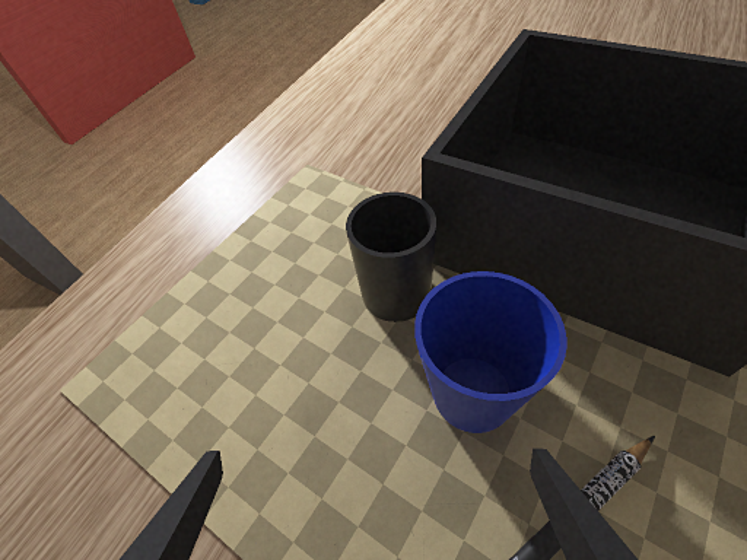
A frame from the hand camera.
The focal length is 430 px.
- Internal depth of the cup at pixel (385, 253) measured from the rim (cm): 7
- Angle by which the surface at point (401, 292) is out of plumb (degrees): 2
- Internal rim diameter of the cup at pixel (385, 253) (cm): 5
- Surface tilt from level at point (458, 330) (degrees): 82
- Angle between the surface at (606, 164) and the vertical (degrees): 89
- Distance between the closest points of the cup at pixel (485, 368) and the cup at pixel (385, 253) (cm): 3
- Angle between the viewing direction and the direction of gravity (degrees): 37
